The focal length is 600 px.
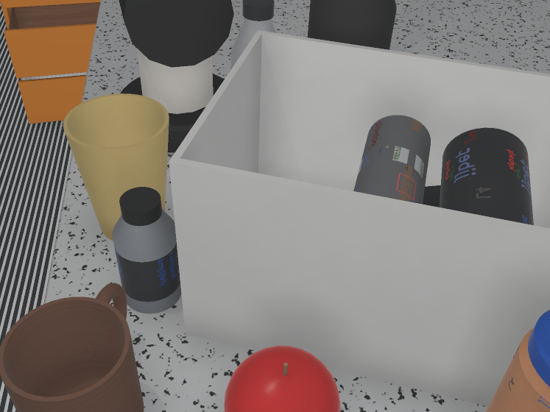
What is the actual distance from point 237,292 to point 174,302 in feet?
0.303

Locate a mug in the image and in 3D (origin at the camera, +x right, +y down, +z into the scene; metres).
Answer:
(72, 363), at (-0.147, 0.115, 0.433)

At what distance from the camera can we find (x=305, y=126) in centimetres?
55.7

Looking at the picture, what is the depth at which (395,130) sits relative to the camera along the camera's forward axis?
0.475 meters

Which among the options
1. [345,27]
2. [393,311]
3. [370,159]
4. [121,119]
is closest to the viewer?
[393,311]

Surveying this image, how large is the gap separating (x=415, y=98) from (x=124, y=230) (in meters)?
0.266

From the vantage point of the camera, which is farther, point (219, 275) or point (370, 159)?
point (370, 159)

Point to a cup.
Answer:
[118,162]

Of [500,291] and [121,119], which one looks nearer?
[500,291]

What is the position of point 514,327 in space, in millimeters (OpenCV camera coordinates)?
(153, 77, 379)

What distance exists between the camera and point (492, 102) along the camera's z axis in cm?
49.5

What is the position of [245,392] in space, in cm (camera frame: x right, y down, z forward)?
(-1.8, 11.5, 36.7)

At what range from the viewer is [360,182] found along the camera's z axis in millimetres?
449

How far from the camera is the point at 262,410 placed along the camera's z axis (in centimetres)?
35.7

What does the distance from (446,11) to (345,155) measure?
0.562 meters

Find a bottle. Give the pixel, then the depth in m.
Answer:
(146, 251), 0.444 m

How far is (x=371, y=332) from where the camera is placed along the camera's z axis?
41.7 cm

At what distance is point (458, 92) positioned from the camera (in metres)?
0.497

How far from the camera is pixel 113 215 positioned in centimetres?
52.4

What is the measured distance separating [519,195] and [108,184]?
319mm
